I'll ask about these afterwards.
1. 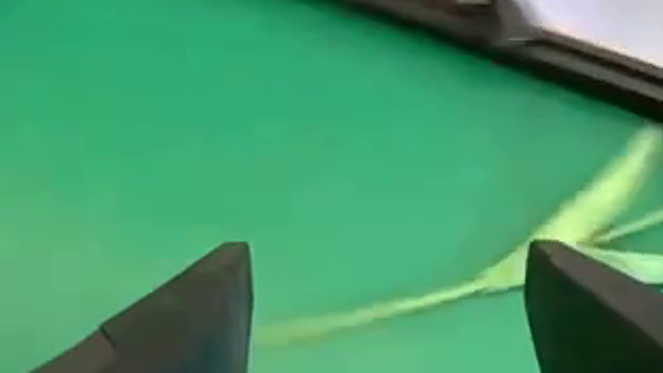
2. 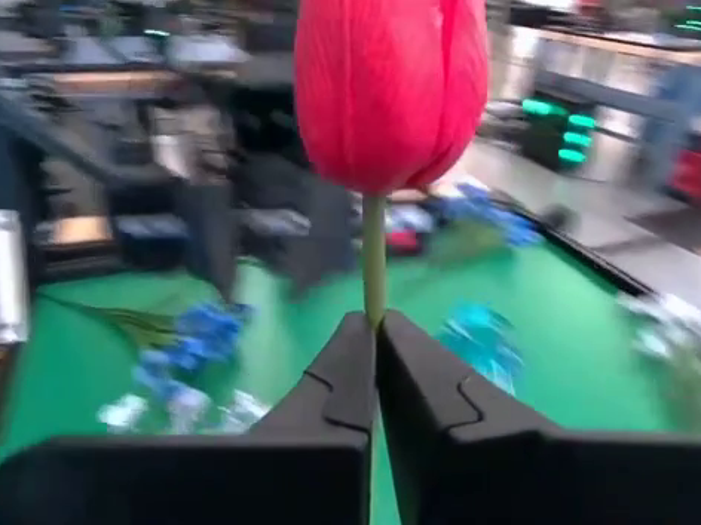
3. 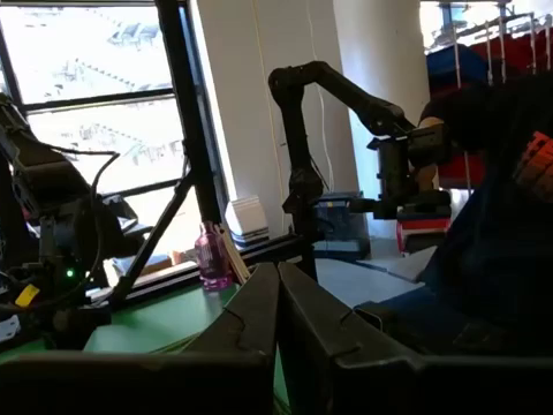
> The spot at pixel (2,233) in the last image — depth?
Approx. 57 centimeters.
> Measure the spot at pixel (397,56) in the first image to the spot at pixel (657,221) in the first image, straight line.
Approx. 16 centimeters.
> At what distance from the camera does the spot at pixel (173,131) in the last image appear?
Approx. 349 centimeters.
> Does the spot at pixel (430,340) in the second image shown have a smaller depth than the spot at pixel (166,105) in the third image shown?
Yep.
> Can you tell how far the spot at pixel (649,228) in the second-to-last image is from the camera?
Approx. 310 centimeters.
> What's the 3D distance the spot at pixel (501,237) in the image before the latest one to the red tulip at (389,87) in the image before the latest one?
Approx. 70 centimeters.
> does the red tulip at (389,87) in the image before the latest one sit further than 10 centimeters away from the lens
Nope.
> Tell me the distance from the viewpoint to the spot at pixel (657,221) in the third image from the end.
Approx. 34 centimeters.
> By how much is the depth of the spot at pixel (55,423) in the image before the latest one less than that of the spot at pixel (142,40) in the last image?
284 centimeters.
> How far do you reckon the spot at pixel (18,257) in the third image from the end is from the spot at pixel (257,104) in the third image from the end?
Approx. 14 centimeters.
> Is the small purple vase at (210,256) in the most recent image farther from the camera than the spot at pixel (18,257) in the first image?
Yep.
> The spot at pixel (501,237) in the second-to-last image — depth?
Approx. 75 centimeters.
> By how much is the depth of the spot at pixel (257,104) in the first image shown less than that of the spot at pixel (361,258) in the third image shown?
320 centimeters.
